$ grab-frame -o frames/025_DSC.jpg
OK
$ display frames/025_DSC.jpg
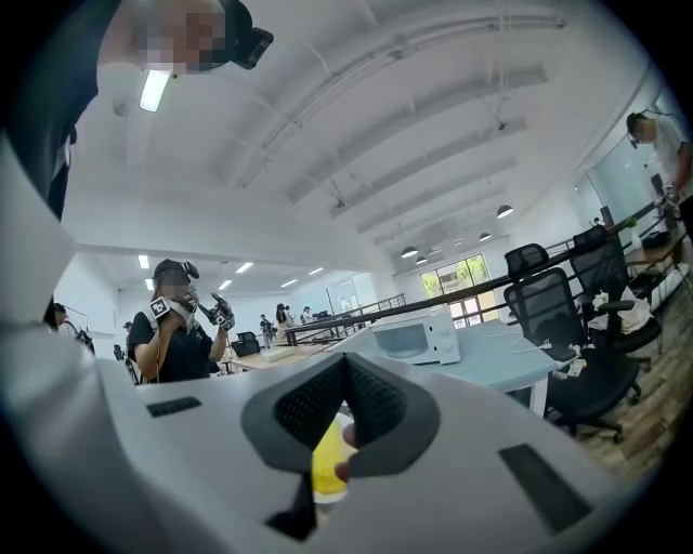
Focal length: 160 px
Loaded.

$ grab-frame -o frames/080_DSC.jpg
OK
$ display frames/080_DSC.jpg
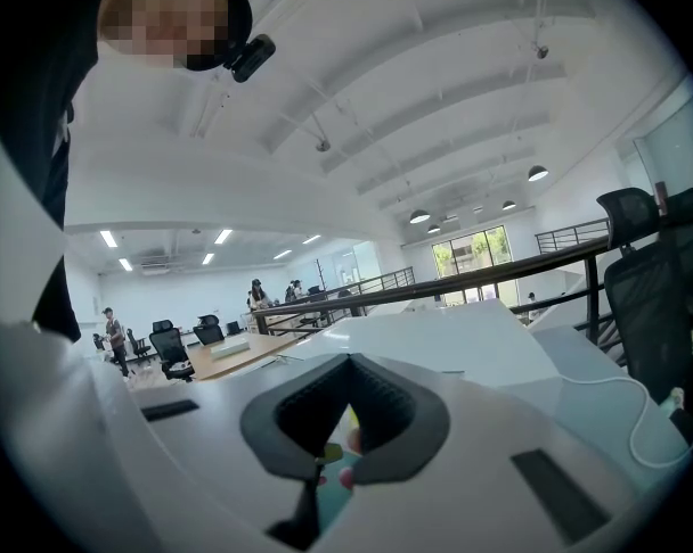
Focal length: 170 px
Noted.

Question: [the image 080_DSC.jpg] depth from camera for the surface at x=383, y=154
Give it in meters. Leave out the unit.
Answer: 3.29

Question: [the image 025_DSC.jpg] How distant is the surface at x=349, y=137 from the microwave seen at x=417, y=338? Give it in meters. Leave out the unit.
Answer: 3.00

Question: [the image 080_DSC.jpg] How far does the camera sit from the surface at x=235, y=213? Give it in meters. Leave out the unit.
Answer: 2.05

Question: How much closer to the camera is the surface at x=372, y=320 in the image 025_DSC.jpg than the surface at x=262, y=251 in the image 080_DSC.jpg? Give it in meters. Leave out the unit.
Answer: 3.31

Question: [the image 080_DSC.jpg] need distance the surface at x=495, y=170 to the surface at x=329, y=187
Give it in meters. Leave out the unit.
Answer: 4.82

